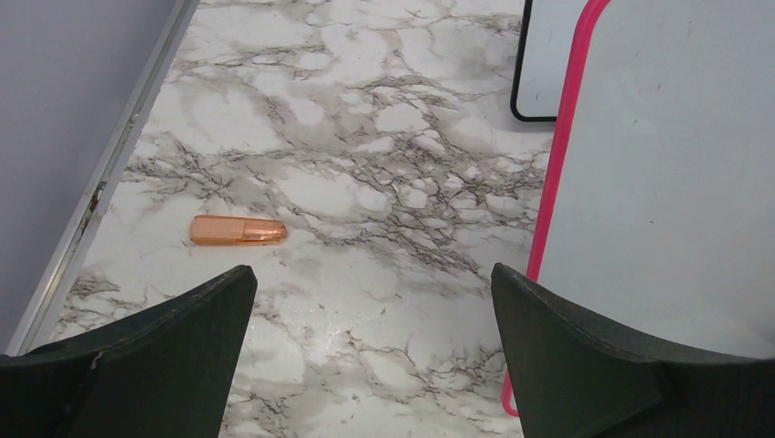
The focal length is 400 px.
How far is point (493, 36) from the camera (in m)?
0.493
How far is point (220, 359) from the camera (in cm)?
11.6
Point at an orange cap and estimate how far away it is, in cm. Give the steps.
Location: (238, 229)
Edges: (189, 229), (286, 229)
Span in pixels = 286 - 189 = 97 px
Physical span ≈ 8.6 cm
Depth = focal length * physical span / span in pixels = 400 * 8.6 / 97 = 35.5 cm
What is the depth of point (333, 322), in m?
0.348
